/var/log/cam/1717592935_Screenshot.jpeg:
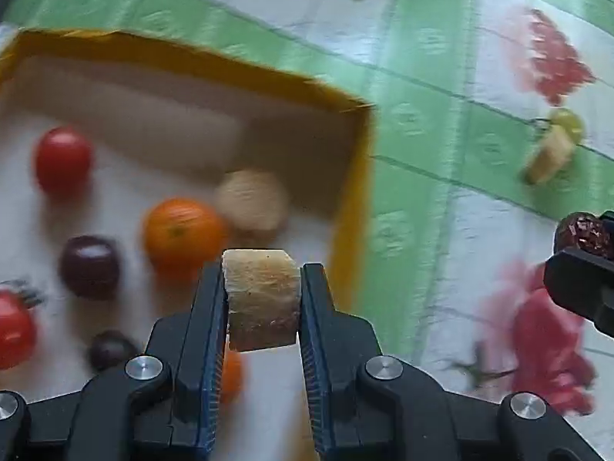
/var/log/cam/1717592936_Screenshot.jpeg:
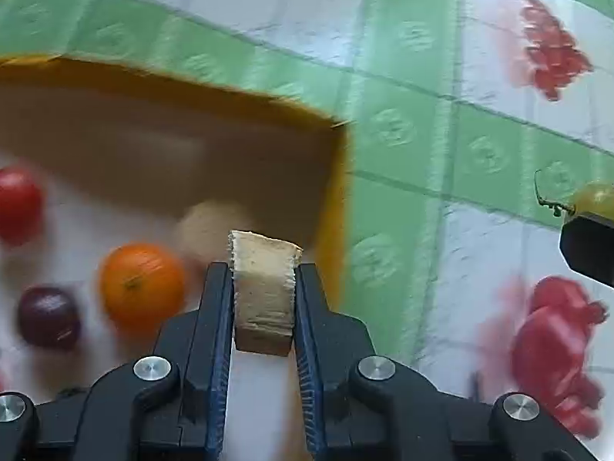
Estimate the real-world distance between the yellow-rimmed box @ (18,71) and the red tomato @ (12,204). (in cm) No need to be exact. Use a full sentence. The distance from the yellow-rimmed box @ (18,71) to the red tomato @ (12,204) is 6 centimetres.
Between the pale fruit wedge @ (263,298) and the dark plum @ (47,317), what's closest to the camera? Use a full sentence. Of the dark plum @ (47,317) and the pale fruit wedge @ (263,298), the one nearer the lens is the pale fruit wedge.
